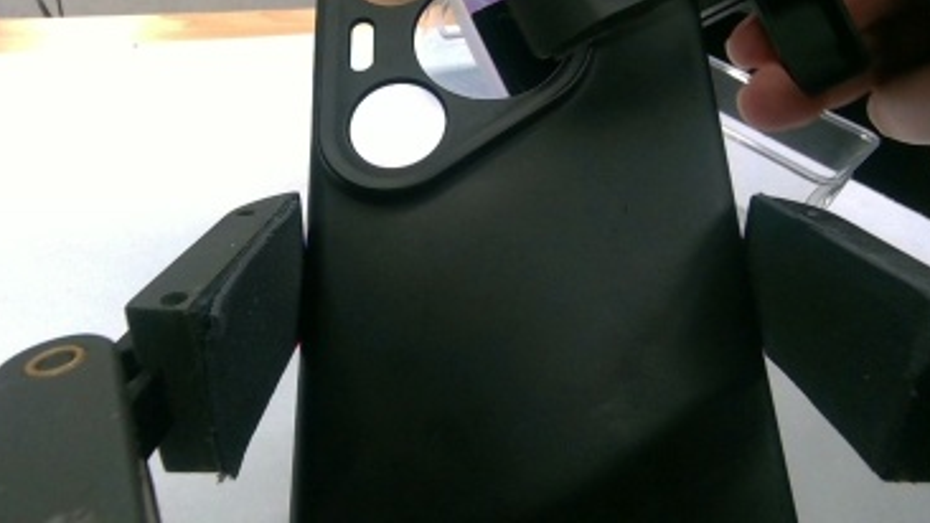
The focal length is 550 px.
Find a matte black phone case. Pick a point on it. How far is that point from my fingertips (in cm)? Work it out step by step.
Where the fingertips would meet: pixel (514, 228), depth ≈ 11.2 cm
Matte black phone case: pixel (534, 384), depth ≈ 8.3 cm
Forward = object depth − fingertip depth = 8.3 − 11.2 = -2.9 cm
Right of the fingertips ≈ 0.1 cm
Down from the fingertips ≈ 2.3 cm
Distance = √(forward² + right² + down²) = √((-2.9)² + 0.1² + 2.3²) = 3.7 cm
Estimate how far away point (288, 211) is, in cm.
8.8
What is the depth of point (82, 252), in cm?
20.4
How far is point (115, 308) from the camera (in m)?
0.189
